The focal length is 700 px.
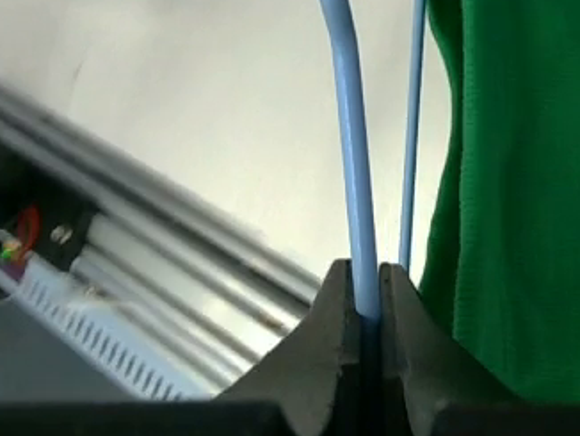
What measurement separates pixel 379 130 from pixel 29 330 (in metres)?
0.383

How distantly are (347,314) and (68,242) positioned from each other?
54.5cm

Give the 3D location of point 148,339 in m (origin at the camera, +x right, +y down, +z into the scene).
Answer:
(-0.109, 0.094, 0.573)

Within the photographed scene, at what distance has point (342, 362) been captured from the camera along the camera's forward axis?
3.53 inches

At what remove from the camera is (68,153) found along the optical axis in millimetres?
632

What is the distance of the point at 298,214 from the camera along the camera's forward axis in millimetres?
495

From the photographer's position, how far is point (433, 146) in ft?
1.434

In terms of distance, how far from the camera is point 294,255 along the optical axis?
1.629 ft

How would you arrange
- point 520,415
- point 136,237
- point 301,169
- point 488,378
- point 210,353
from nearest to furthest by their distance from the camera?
point 520,415 → point 488,378 → point 301,169 → point 210,353 → point 136,237

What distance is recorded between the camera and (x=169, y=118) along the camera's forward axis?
566mm

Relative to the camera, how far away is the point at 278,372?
0.087 metres

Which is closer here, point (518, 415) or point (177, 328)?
point (518, 415)

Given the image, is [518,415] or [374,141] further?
[374,141]

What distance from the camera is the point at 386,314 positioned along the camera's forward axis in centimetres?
10.8

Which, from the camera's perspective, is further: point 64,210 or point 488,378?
point 64,210

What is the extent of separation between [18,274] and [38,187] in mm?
85

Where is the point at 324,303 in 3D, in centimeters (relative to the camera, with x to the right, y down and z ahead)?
(0.6, 1.4, 11.4)

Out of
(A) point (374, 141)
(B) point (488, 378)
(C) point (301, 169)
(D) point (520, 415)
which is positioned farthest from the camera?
(C) point (301, 169)

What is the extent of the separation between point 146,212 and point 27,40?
0.730 ft

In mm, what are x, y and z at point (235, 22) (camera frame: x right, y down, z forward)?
(-40, -148, 530)

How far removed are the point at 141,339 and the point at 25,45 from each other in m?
0.299

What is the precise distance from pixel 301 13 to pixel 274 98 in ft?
0.211

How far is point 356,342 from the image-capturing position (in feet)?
0.323
